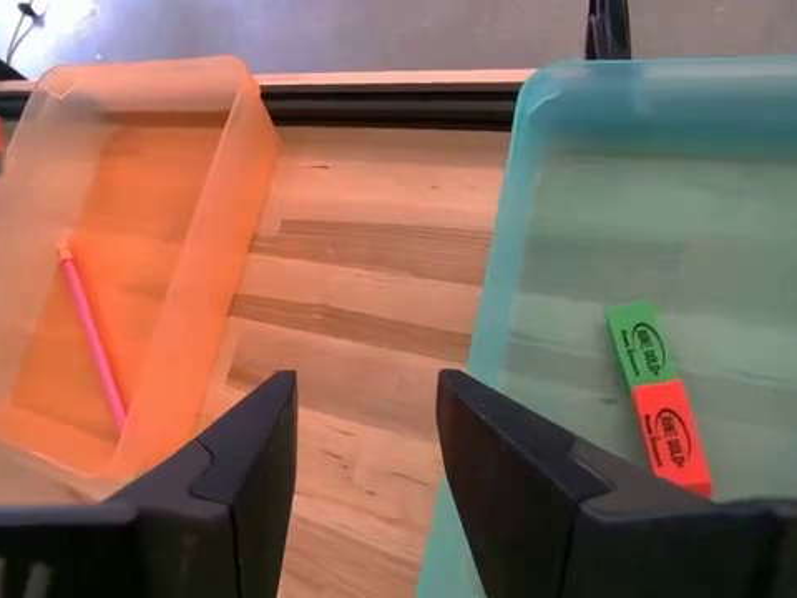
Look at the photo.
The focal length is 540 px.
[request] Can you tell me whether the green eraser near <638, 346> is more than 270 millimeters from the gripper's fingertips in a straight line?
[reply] nope
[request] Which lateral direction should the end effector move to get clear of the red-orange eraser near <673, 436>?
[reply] left
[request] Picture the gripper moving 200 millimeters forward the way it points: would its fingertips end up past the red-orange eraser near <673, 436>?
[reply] yep
